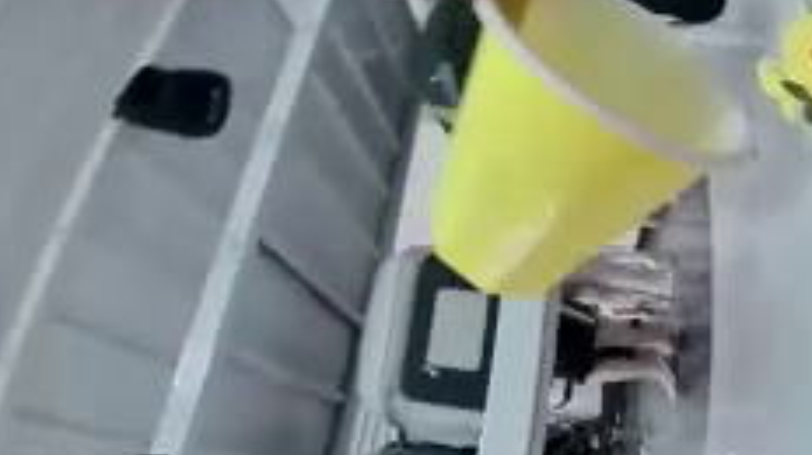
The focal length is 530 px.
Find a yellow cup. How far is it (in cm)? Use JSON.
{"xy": [593, 113], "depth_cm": 9.4}
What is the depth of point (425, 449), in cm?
74.6
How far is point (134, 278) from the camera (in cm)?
113.7
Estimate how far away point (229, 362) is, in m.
0.81
